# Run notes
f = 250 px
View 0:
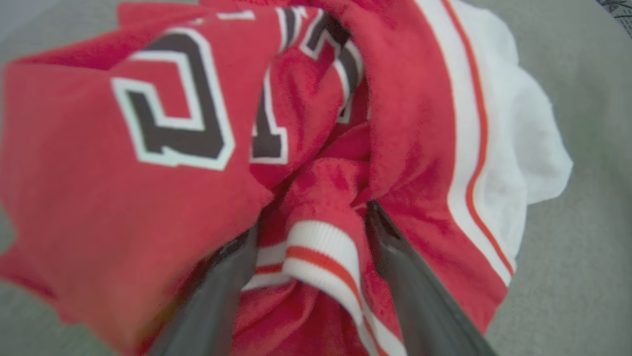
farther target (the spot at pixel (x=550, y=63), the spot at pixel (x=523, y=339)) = The spot at pixel (x=550, y=63)
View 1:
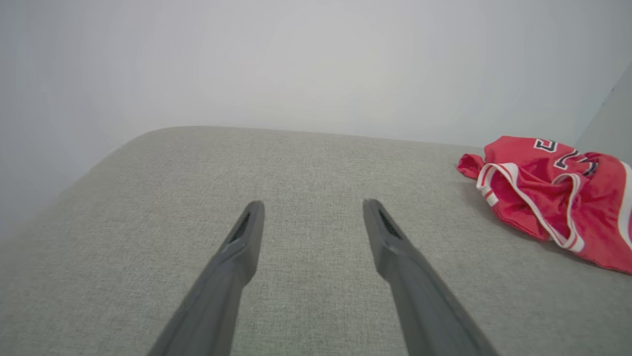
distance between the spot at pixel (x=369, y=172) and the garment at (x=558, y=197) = 20.7 centimetres
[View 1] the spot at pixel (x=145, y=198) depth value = 28.1 centimetres
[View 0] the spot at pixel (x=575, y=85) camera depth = 20.5 centimetres
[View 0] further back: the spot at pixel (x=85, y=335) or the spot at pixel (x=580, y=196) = The spot at pixel (x=580, y=196)
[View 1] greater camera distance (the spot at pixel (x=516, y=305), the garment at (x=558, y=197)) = The garment at (x=558, y=197)
